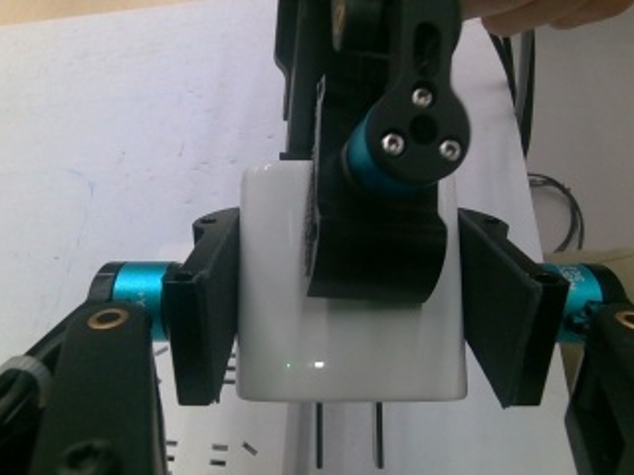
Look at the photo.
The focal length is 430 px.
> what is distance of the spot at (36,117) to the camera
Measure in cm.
36.6 centimetres
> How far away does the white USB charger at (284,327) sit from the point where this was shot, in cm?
9.0 centimetres
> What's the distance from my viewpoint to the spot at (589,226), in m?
0.949 metres
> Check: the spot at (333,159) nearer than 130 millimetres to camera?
yes
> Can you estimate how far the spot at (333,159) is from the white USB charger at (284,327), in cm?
3.9 centimetres
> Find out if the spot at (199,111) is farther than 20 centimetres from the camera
yes
